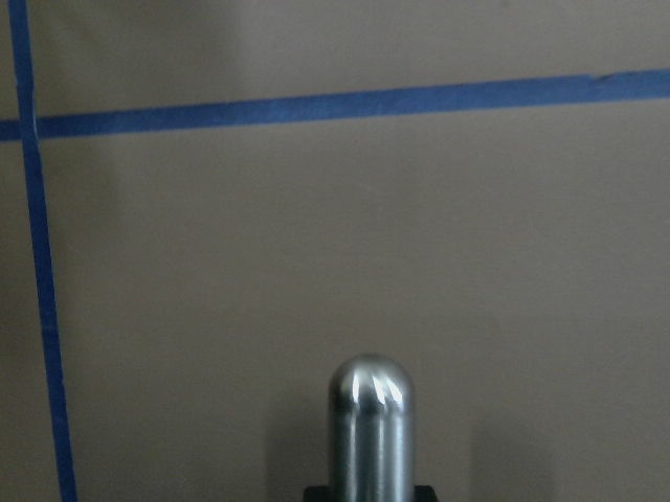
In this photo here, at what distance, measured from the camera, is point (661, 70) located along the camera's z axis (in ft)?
0.533

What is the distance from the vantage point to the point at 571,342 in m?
0.179

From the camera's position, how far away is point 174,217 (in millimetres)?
208

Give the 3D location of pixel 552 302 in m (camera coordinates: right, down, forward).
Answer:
(0.080, 0.018, 0.179)

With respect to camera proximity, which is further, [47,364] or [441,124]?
[47,364]

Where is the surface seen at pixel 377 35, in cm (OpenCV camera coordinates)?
(1.6, -8.2, 18.1)

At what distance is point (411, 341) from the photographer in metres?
0.193

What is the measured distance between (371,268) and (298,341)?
0.044 metres

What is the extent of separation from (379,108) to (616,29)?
0.084m

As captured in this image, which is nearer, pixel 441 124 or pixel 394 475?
pixel 394 475

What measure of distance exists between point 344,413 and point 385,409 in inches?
0.54

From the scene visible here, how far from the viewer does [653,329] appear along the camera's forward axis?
17.3cm

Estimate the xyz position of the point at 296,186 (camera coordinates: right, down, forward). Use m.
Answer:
(-0.016, -0.027, 0.195)

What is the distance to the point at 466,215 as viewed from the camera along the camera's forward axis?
18.2 centimetres

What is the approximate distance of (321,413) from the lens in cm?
20.5

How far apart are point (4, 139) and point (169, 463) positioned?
16.7 cm

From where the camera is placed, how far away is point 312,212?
195mm

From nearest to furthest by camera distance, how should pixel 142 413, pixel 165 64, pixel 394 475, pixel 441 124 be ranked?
pixel 394 475
pixel 441 124
pixel 165 64
pixel 142 413

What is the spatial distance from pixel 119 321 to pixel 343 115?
135 mm

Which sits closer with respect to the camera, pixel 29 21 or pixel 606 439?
pixel 606 439

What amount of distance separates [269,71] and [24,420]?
0.207 meters

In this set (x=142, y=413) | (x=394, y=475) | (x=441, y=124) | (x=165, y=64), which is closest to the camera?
(x=394, y=475)

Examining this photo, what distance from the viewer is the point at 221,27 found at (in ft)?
0.637
